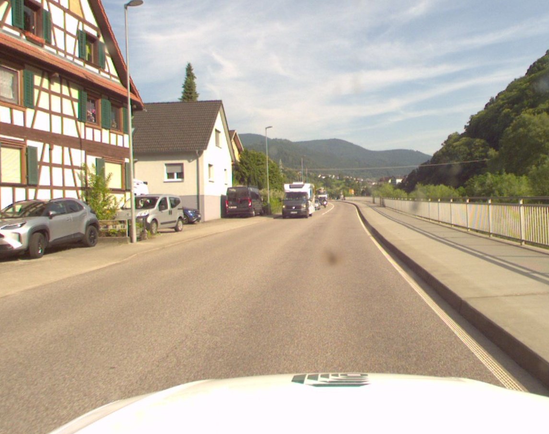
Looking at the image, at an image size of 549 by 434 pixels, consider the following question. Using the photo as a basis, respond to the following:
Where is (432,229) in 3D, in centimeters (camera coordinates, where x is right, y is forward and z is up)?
(610, 1726, -49)

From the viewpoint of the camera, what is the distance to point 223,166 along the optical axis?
1524 inches

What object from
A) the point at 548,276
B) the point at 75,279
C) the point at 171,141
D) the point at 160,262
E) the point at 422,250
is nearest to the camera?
the point at 548,276

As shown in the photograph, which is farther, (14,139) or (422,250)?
(14,139)

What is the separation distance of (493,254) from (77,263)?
990cm

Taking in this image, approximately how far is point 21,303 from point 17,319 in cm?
123

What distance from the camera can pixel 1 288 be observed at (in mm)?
9009

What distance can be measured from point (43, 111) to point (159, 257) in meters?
7.44

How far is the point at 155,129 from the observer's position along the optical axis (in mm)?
34953

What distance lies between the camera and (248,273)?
9.88 metres

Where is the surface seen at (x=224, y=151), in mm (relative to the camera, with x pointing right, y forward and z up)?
(-3948, 38865, 5360)

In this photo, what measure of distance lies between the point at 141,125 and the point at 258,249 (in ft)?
79.0

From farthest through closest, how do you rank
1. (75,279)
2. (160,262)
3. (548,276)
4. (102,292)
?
(160,262) > (75,279) > (102,292) > (548,276)

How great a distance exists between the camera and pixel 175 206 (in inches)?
854

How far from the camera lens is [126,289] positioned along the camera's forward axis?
8.59 m

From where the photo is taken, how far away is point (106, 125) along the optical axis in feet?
65.4

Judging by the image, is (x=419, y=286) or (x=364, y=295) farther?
(x=419, y=286)

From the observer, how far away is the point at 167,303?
7071 mm

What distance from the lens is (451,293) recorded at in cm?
663

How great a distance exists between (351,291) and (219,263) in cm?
473

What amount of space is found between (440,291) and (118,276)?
6435 mm

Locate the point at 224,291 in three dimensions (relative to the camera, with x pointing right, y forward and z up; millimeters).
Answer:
(-793, 8063, -1236)

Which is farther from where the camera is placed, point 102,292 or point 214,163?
point 214,163
